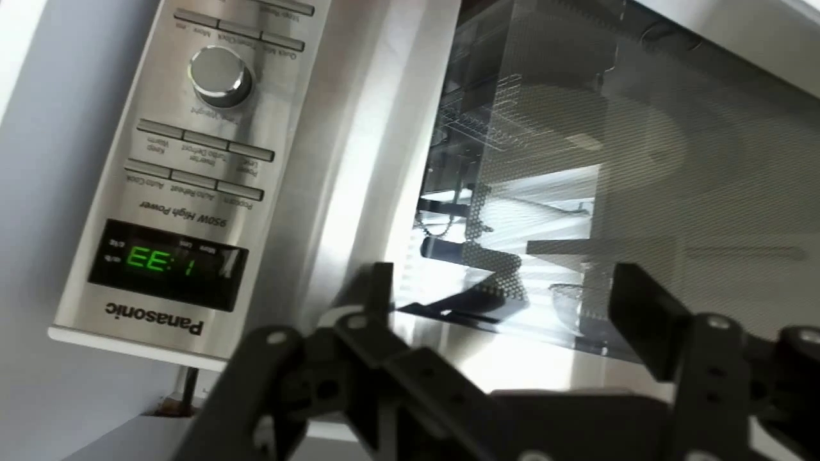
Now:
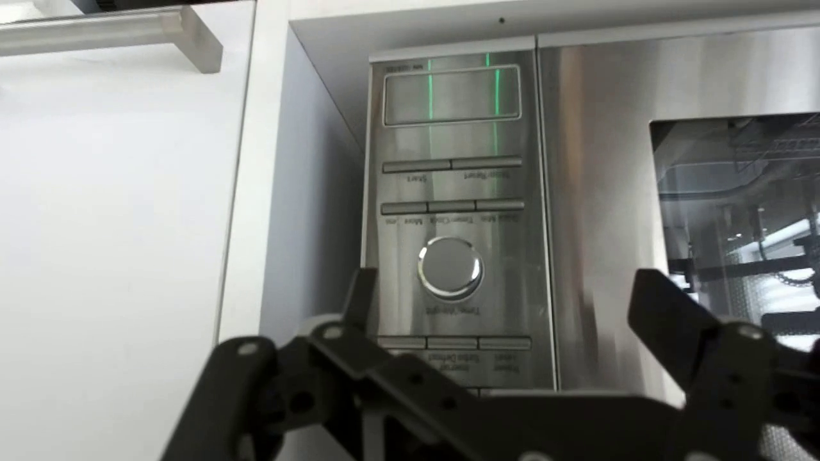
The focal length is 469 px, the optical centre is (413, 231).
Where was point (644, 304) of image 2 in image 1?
on the gripper
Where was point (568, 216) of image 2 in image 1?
[336, 67]
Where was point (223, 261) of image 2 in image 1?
out of view
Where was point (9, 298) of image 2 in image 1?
out of view
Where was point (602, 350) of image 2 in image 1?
[327, 175]
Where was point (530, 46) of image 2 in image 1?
out of view
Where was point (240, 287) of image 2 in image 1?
[5, 34]
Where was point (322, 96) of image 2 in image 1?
out of view
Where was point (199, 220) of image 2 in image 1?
out of view
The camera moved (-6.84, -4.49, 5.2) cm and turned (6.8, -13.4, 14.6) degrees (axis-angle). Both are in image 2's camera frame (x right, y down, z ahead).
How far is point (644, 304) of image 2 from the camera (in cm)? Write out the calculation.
In image 1: it moves with the camera, so can't triangulate
Depth by eye ≈ 15.1 cm
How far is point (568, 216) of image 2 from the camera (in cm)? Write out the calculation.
In image 1: (336, 67)
Lens distortion: small
Without the rotation = (336, 67) rotated by (-6.8, 13.4, -14.6) degrees = (416, 139)
Shift in x = 416 − 568 = -152 px
Pixels from centre = 416 − 413 = 3 px
Depth = (focal length × move right − pixels from centre × move ahead) ÷ shift = (469 × (-6.84) − 3 × 5.2) ÷ (-152) = (-3207.96 − 15.6) ÷ (-152) = -3223.56 ÷ (-152) = 21.2 cm
